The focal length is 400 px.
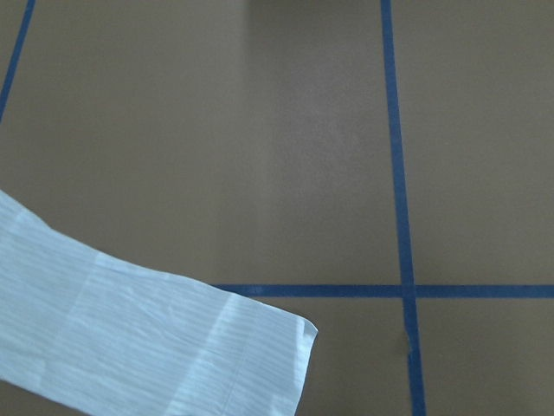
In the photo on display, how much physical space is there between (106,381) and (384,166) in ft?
0.944

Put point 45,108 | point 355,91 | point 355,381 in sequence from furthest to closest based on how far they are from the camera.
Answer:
point 45,108 → point 355,91 → point 355,381

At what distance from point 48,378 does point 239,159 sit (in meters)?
0.239

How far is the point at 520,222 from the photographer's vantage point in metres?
0.320

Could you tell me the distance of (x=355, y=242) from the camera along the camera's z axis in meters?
0.330

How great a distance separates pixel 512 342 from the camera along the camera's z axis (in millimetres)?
294

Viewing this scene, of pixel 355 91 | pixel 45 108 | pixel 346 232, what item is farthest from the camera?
pixel 45 108

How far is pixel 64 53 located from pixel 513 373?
1.681ft

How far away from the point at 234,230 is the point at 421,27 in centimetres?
26.9

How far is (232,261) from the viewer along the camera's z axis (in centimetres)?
33.7

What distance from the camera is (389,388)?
293 millimetres

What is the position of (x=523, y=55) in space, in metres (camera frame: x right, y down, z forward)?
(0.226, -0.139, 0.368)

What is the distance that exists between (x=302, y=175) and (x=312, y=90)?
88 mm

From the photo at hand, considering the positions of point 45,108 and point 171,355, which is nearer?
point 171,355

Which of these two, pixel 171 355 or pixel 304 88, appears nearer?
pixel 171 355

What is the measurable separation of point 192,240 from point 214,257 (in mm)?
25

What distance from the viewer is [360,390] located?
295mm

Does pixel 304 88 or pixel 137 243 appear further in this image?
pixel 304 88

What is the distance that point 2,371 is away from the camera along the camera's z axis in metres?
0.327

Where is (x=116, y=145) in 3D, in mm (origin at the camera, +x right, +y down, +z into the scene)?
(-156, -59, 386)

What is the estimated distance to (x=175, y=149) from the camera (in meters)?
0.377

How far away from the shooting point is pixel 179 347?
0.317 m

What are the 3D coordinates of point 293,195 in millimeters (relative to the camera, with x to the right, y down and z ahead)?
(13, -10, 349)
